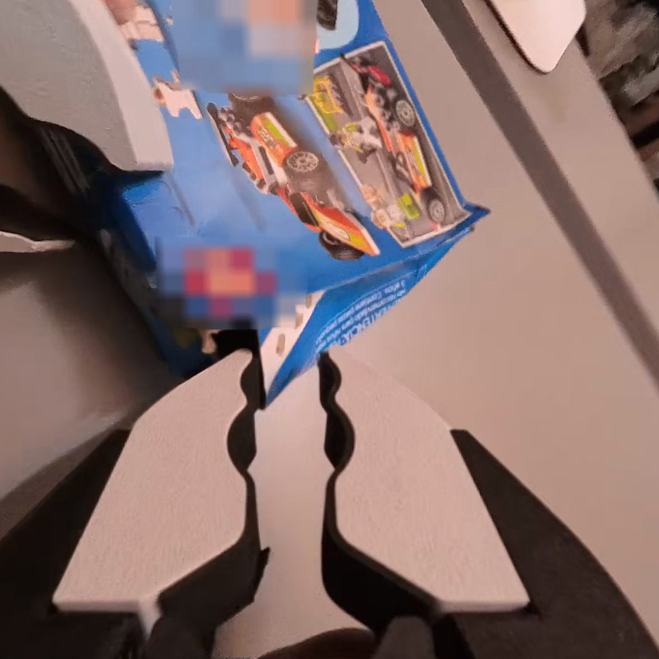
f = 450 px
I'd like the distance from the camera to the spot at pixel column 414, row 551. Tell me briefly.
Around 6.8 centimetres.

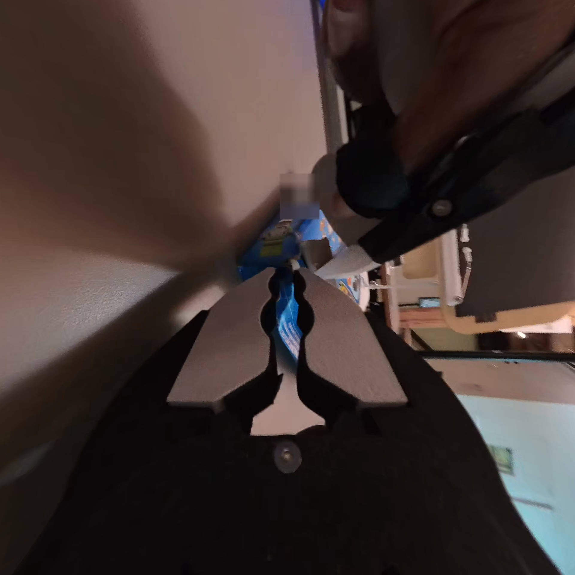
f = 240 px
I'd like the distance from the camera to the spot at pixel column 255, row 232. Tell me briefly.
Around 18.5 centimetres.

